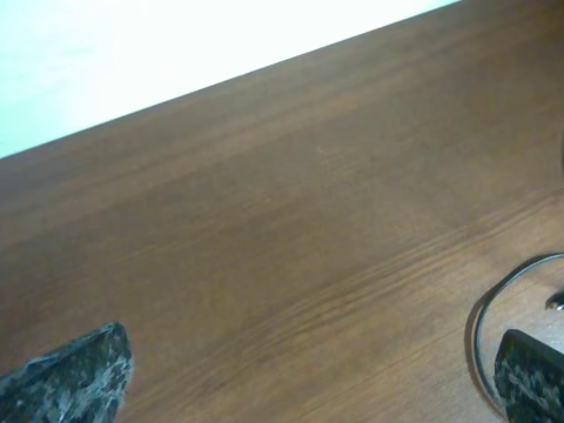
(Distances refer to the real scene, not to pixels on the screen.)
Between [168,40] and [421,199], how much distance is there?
40.8 cm

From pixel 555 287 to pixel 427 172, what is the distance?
0.21 m

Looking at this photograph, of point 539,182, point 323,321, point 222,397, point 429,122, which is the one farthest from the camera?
point 429,122

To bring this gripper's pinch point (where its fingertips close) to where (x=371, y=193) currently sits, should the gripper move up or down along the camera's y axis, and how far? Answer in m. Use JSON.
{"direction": "up", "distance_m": 0.058}

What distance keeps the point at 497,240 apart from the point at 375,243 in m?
0.15

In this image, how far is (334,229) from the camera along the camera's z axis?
0.48 metres

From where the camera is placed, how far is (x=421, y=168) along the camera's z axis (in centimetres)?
51.7

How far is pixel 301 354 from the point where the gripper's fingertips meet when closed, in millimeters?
338

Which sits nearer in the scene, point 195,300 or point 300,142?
point 195,300

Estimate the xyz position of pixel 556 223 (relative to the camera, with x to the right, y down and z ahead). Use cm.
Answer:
(35.4, 1.6, 45.7)

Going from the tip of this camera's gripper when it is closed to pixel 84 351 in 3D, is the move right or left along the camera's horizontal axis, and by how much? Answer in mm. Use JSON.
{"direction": "left", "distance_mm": 48}

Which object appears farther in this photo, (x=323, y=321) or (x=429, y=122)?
(x=429, y=122)

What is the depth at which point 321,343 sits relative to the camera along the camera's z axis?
41.4 cm

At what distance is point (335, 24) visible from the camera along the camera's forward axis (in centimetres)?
63.3

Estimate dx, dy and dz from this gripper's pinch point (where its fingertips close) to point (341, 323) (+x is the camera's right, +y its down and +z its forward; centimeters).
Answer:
(5.8, 9.2, 32.7)

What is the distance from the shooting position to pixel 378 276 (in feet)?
1.46

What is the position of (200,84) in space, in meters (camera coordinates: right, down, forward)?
(-0.127, -0.202, 0.619)

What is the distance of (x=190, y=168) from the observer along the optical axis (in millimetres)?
547

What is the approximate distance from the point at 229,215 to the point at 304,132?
170 millimetres

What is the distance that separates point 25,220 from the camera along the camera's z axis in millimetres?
527

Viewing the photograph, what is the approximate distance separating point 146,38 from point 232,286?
0.35 m

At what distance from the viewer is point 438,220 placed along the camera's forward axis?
0.47 metres

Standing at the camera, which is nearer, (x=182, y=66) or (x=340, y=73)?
(x=182, y=66)

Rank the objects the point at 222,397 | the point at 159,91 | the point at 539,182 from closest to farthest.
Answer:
the point at 222,397 < the point at 539,182 < the point at 159,91

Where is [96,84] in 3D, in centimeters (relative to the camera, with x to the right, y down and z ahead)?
(-25.3, -17.6, 55.1)

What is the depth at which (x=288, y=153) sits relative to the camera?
1.796ft

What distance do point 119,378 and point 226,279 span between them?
370mm
